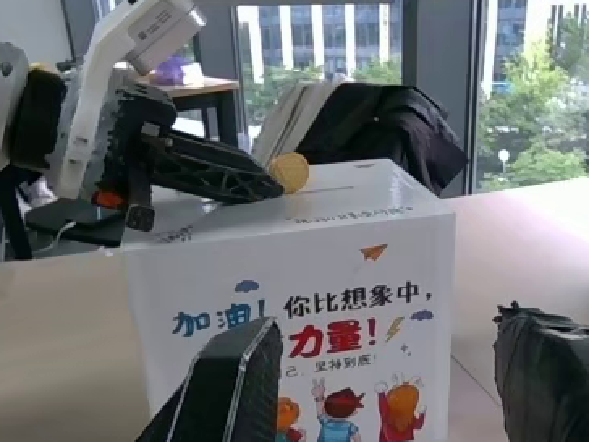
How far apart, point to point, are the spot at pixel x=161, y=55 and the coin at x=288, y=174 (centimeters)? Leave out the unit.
9.3
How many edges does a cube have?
12 edges
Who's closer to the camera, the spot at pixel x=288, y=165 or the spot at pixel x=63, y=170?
spot at pixel x=63, y=170
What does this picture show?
A robot arm's black gripper holds a round golden object over a white box printed with Chinese text and cartoon children, with windows and trees behind.
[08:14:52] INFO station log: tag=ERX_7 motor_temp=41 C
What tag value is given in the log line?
The tag value is ERX_7.
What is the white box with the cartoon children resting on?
The white box is on a light-coloured table.
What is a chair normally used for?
Sitting on
